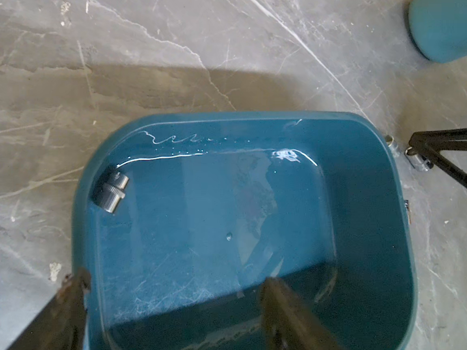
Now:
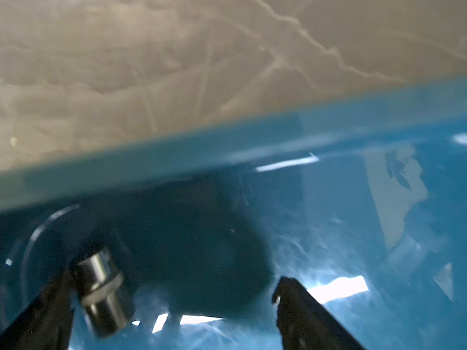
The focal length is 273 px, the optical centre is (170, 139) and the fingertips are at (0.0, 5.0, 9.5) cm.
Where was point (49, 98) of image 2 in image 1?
[118, 104]
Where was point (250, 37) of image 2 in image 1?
[210, 99]
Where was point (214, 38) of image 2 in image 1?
[196, 96]
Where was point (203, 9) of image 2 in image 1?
[192, 82]
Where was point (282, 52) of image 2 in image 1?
[221, 108]
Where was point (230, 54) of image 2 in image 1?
[201, 104]
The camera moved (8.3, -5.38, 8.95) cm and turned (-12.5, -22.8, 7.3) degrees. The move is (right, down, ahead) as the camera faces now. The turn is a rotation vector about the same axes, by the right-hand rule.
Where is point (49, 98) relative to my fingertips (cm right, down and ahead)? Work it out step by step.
Same point in image 1: (118, 104)
Lens distortion: small
With the camera's turn undone = (118, 104) rotated by (12.5, 22.8, -7.3) degrees = (220, 40)
Shift in x = 220 - 49 = 171 px
Pixels from centre = 220 - 170 = 50 px
Depth = (focal length · move right - pixels from centre · move ahead) / shift = (273 · 8.3 - 50 · 8.95) / 171 = (2265.9 - 447.5) / 171 = 1818.4 / 171 = 10.6 cm
Right of the camera = (x - centre x) · depth / focal length = (49 - 170) · 10.6 / 273 = -4.7 cm
Down from the camera = (y - centre y) · depth / focal length = (98 - 139) · 10.6 / 273 = -1.6 cm
Offset = (right, down, depth) - fingertips = (-4.7, -1.6, 10.6) - (0.0, 5.0, 9.5) = (-4.7, -6.6, 1.1) cm
Between the fingers? no
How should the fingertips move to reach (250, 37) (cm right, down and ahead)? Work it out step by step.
Same point in image 1: (210, 99)
Lens distortion: small
With the camera's turn undone = (210, 99) rotated by (12.5, 22.8, -7.3) degrees = (331, 9)
Shift in x = 331 - 250 = 81 px
Pixels from centre = 331 - 170 = 161 px
Depth = (focal length · move right - pixels from centre · move ahead) / shift = (273 · 8.3 - 161 · 8.95) / 81 = (2265.9 - 1440.95) / 81 = 824.95 / 81 = 10.2 cm
Right of the camera ≈ 3.0 cm
Down from the camera ≈ -3.6 cm
Offset = (right, down, depth) - fingertips = (3.0, -3.6, 10.2) - (0.0, 5.0, 9.5) = (3.0, -8.6, 0.7) cm
Between the fingers? no
